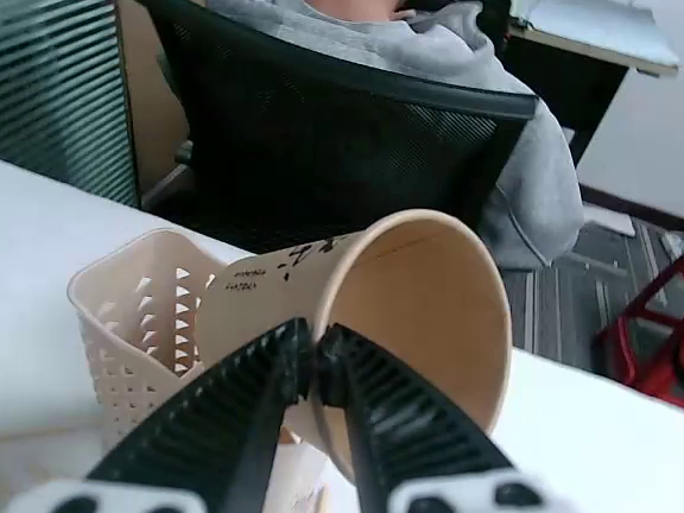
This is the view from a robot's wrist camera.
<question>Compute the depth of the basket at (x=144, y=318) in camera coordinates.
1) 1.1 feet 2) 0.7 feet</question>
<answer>1) 1.1 feet</answer>
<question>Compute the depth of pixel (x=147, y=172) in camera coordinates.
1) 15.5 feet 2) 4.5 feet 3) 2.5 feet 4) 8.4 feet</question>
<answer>2) 4.5 feet</answer>
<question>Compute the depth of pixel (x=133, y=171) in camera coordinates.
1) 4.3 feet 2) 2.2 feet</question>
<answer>1) 4.3 feet</answer>
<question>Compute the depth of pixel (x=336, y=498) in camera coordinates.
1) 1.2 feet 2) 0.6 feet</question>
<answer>1) 1.2 feet</answer>
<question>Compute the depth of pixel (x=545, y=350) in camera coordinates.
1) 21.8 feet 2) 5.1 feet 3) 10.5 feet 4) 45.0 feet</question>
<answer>2) 5.1 feet</answer>
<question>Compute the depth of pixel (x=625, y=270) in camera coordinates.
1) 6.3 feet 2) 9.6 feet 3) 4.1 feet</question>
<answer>1) 6.3 feet</answer>
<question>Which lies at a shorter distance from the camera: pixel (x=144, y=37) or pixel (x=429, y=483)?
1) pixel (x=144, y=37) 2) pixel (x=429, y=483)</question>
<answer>2) pixel (x=429, y=483)</answer>
